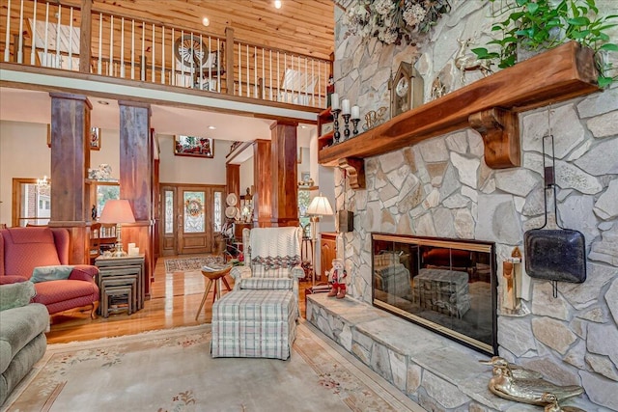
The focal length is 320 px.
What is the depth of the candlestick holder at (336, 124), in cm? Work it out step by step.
Edge pixels: (335, 109), (337, 143)
Actual size: about 34.9 cm
Size in pixels = sqrt((337 - 335)^2 + (143 - 109)^2) = 34 px
Distance = focal length * actual size / size in pixels = 320 * 34.9 / 34 = 328.5 cm
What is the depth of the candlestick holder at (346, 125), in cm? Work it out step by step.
Edge pixels: (345, 113), (347, 138)
Actual size: about 25.5 cm
Size in pixels = sqrt((347 - 345)^2 + (138 - 113)^2) = 25 px
Distance = focal length * actual size / size in pixels = 320 * 25.5 / 25 = 326.4 cm
